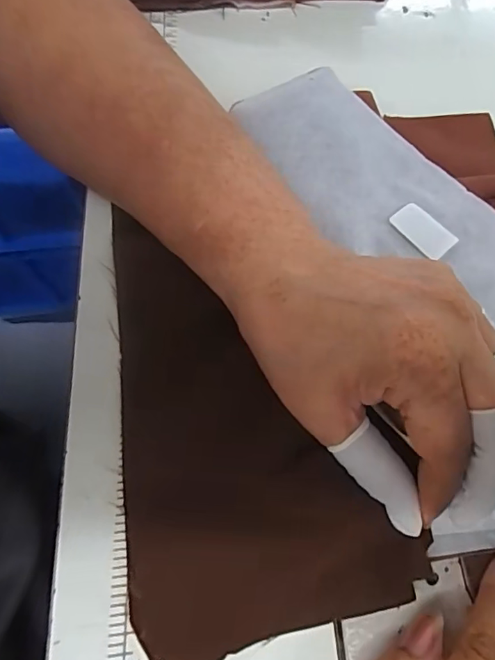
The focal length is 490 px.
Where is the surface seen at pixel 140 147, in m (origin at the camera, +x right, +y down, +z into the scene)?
(-0.045, -0.082, 0.217)

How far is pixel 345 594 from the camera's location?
0.641 feet

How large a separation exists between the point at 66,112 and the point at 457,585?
0.861 ft

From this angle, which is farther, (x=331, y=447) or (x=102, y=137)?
(x=102, y=137)

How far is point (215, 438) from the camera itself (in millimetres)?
221

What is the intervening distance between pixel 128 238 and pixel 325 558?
6.81 inches

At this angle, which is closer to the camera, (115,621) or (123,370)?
(115,621)

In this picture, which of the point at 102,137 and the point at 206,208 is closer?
the point at 206,208

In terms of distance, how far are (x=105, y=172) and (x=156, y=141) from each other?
1.47 inches

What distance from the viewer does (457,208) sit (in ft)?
0.781

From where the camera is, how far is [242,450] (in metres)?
0.219

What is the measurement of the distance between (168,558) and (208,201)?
143mm

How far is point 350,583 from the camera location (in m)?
0.195

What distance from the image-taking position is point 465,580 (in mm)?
198

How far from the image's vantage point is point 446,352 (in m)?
0.155

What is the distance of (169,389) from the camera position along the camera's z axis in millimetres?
229

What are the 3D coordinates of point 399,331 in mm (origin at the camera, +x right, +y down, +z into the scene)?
(51, 0, 158)

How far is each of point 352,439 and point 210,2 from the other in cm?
30.2

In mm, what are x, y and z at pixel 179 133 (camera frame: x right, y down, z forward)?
(-28, -84, 207)

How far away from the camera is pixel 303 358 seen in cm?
17.8

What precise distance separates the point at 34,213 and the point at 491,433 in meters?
0.631
